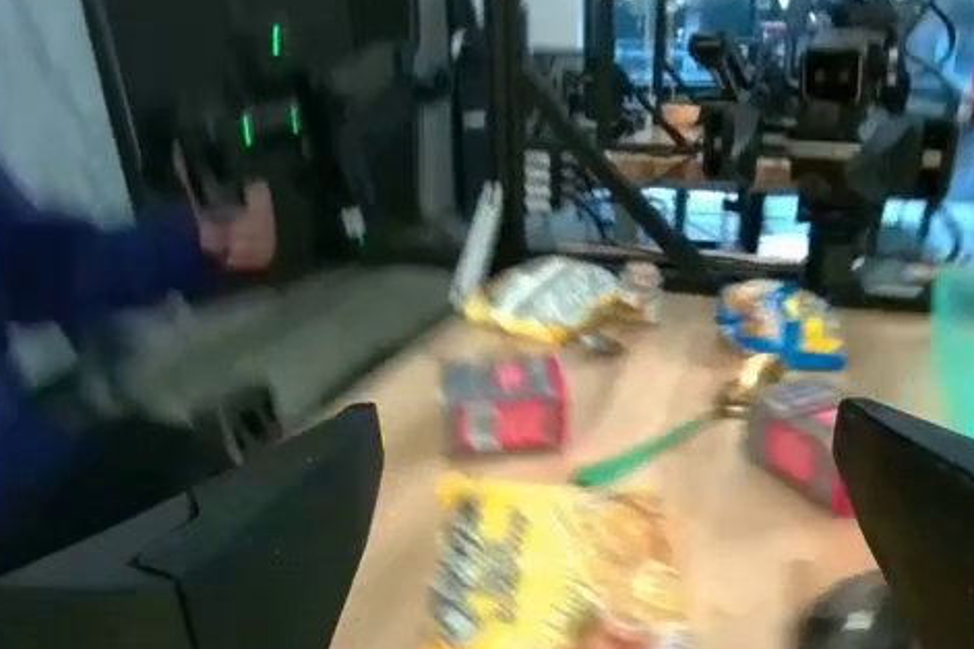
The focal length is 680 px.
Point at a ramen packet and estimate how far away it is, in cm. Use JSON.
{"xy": [559, 619], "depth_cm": 26.2}
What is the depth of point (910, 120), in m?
0.46
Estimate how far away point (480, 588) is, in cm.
27.9
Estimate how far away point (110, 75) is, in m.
2.45
